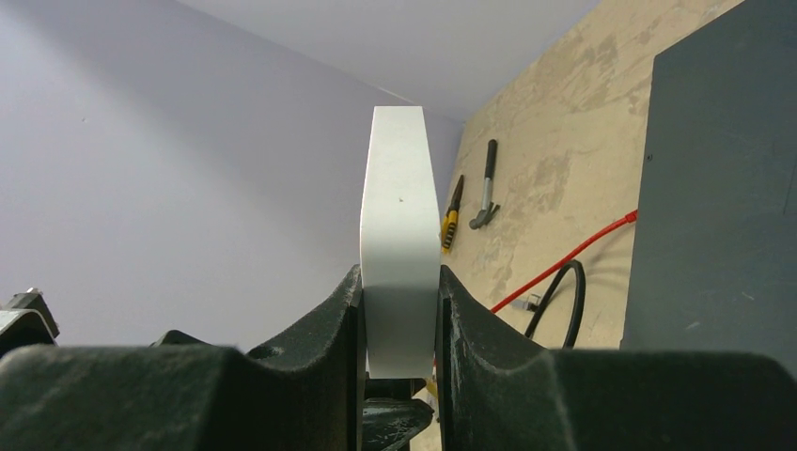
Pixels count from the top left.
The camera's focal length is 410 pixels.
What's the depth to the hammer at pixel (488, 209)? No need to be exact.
~64 centimeters
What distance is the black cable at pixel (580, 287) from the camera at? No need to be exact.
~39 centimeters
